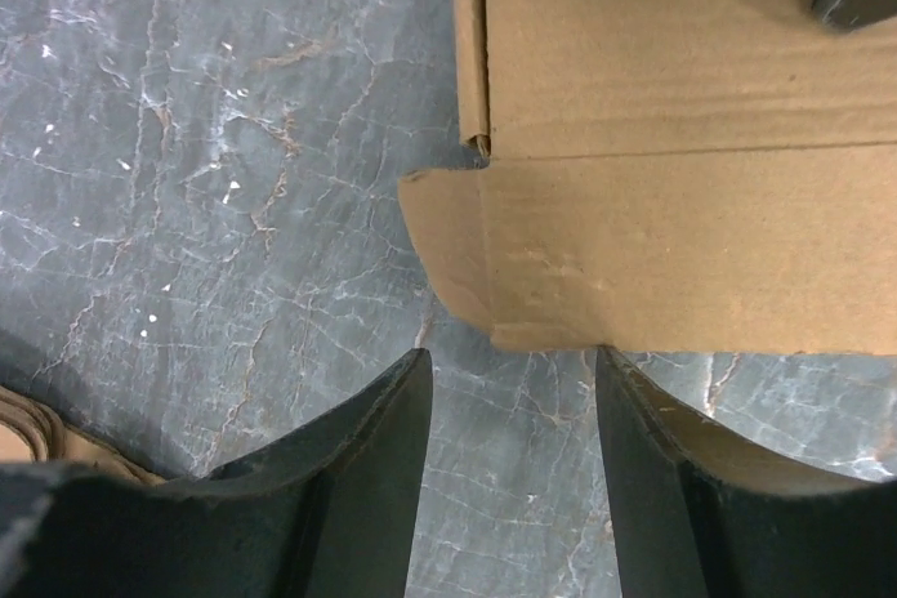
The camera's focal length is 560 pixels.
From the lens, the cardboard at 766,186 is about 12.2 cm away.
Seen from the wrist camera, the cardboard at 766,186 is offset from the fingertips by 5.6 cm to the right.
